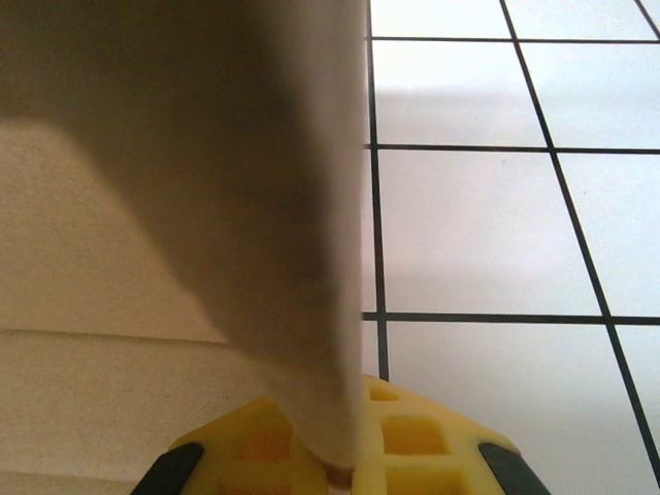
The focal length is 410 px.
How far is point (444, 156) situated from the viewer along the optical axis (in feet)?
0.735

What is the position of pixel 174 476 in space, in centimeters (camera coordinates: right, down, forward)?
(-2.1, 3.1, 5.6)

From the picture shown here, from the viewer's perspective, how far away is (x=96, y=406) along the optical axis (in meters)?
0.154

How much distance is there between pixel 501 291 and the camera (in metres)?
0.184

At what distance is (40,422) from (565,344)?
21.2 cm

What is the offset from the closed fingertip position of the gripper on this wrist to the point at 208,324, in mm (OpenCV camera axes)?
(-50, -6, 69)

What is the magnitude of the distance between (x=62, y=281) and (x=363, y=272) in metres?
0.126

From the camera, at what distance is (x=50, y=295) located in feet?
0.535

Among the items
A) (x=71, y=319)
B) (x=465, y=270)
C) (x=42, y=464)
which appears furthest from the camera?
(x=465, y=270)

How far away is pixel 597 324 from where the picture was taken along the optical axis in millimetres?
176

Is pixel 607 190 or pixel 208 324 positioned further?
pixel 607 190

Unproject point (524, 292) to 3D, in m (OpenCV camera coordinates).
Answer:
(0.088, 0.018, 0.184)

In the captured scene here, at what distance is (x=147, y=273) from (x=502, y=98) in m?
0.222

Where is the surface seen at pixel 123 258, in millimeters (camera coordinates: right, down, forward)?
(-80, 3, 158)

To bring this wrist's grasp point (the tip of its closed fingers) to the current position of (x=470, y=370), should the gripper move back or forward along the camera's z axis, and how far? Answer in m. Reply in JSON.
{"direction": "forward", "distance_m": 0.074}

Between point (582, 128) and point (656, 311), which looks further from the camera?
point (582, 128)

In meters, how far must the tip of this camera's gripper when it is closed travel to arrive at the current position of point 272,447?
0.026

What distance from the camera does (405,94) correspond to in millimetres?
248

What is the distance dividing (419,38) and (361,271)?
186 mm

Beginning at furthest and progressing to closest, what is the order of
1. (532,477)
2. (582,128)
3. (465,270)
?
(582,128) > (465,270) > (532,477)

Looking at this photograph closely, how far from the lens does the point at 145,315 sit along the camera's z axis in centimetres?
16.3

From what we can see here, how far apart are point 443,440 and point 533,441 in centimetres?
11.5

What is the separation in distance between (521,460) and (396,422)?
0.79 inches

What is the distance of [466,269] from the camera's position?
189mm

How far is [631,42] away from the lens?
10.84 inches

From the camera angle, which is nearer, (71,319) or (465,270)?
(71,319)

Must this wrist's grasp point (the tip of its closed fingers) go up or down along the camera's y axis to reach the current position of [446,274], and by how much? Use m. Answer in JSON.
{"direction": "up", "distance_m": 0.024}
